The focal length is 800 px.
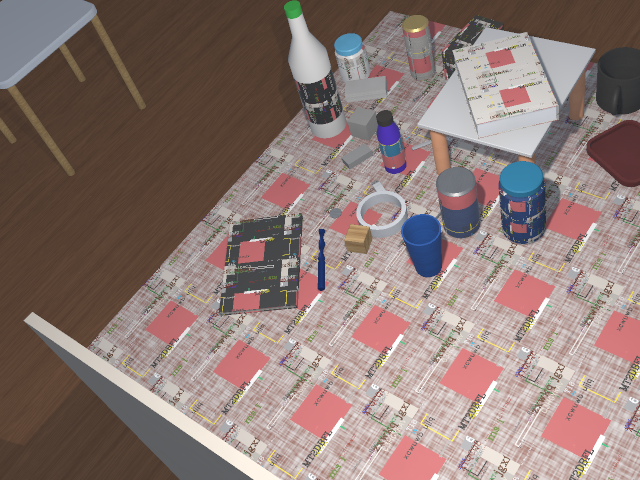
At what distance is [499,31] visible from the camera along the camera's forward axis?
1493 millimetres

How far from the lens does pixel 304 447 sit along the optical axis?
1.233 meters

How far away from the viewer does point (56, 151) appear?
9.246 feet

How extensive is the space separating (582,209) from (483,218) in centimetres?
16.9

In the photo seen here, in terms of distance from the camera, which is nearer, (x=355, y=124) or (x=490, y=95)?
(x=490, y=95)

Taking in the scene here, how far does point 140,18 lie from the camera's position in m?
3.438

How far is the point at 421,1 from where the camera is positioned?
306.4 centimetres

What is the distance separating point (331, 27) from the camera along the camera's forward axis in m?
3.094

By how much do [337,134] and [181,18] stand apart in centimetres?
197.8

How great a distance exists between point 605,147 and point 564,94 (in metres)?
0.160

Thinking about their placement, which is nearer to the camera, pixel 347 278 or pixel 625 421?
pixel 625 421

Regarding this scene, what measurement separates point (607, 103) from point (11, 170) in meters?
2.288

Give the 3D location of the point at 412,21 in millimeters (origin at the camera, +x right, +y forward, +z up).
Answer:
(184, 1587, 436)

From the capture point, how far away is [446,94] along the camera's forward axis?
56.04 inches

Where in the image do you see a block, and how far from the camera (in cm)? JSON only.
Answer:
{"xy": [357, 156], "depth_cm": 156.3}

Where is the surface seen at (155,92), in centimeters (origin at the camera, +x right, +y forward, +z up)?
(-64.1, 310.1, 57.4)

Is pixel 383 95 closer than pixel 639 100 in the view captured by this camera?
No

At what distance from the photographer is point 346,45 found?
1652 mm

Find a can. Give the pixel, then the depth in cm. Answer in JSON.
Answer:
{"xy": [458, 202], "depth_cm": 132.3}
